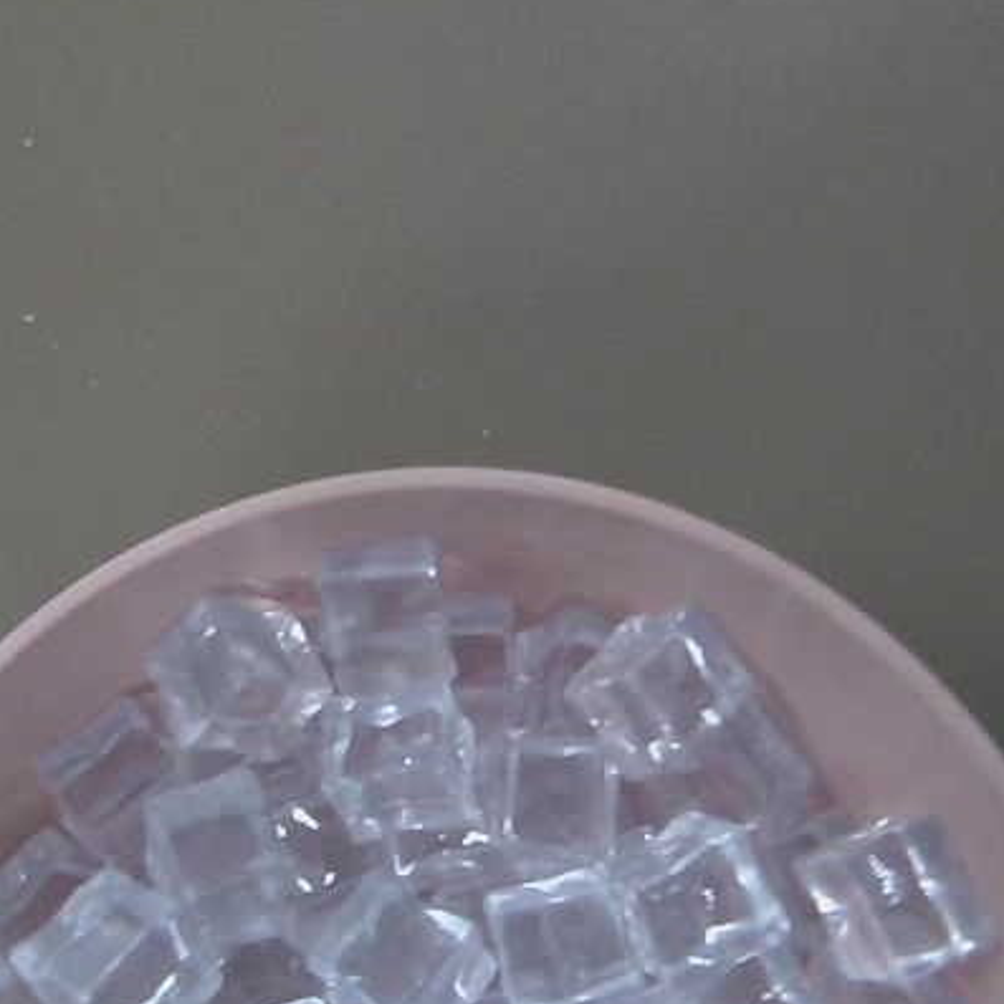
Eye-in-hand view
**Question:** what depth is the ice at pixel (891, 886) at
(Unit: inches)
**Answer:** 8.4

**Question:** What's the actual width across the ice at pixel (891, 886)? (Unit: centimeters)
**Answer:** 2.7

